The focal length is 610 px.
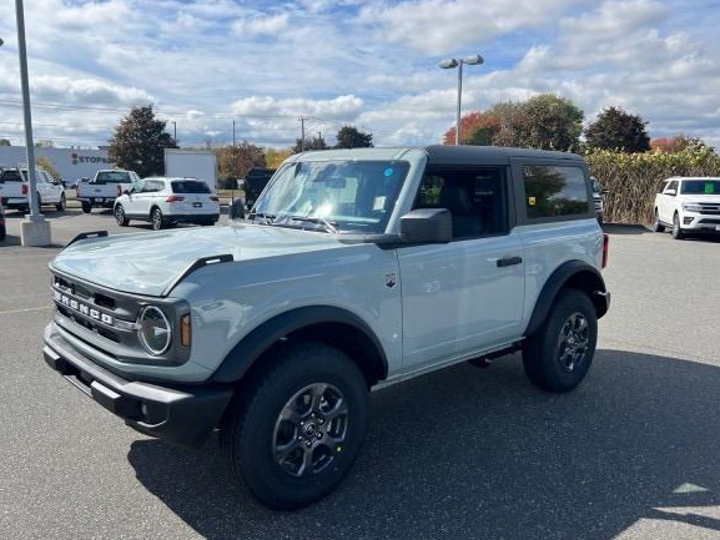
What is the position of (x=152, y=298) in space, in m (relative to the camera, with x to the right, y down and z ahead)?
(-0.96, 0.13, 2.84)

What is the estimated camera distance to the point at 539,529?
3.07m

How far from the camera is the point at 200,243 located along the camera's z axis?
3704 millimetres

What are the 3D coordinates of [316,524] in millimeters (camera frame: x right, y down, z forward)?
(-223, 1297, 3118)

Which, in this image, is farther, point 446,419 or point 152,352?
point 446,419

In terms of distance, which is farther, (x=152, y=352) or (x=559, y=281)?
(x=559, y=281)

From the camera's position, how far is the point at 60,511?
3.17m

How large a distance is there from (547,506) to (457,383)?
6.65 feet

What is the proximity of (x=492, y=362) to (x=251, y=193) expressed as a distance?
74.1ft

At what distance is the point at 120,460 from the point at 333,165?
7.79 feet

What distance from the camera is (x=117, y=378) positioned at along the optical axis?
307cm

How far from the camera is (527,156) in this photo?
15.5 feet

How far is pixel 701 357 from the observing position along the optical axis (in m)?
6.06

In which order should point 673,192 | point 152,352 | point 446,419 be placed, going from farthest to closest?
point 673,192, point 446,419, point 152,352

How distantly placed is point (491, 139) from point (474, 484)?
51.0m

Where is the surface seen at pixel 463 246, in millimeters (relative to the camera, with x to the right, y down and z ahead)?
(682, -156, 4053)

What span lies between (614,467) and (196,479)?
8.21ft

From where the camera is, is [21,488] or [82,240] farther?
[82,240]

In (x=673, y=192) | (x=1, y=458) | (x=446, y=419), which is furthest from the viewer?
(x=673, y=192)

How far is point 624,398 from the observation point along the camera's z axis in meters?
4.90

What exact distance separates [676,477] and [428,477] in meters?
1.46

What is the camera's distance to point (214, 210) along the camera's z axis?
19.7 meters

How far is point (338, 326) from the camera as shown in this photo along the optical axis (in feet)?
11.1
